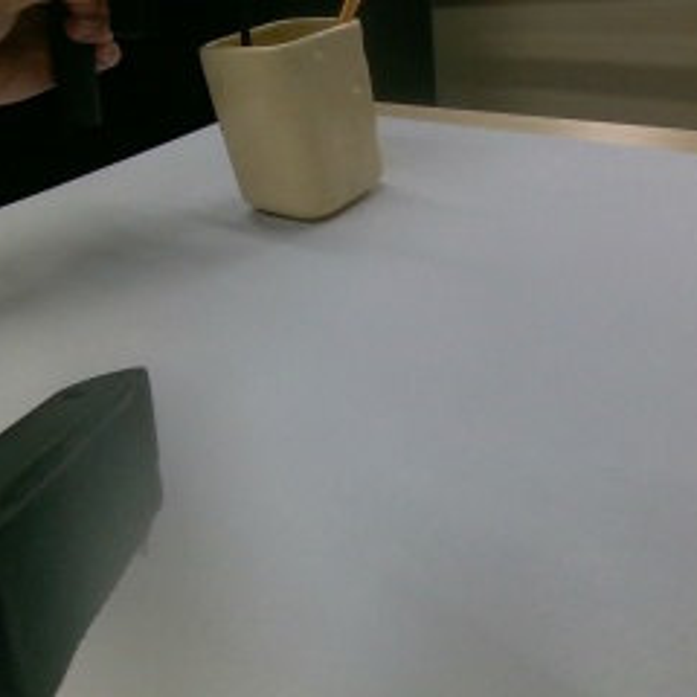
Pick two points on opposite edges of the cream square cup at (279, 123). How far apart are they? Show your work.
Real size ≈ 9.5 cm
Endpoints: (226, 133), (371, 107)
Size in pixels = √((371 − 226)² + (133 − 107)²) = 147 px
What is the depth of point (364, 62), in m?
0.395
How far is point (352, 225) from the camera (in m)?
0.407
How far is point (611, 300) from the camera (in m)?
0.295
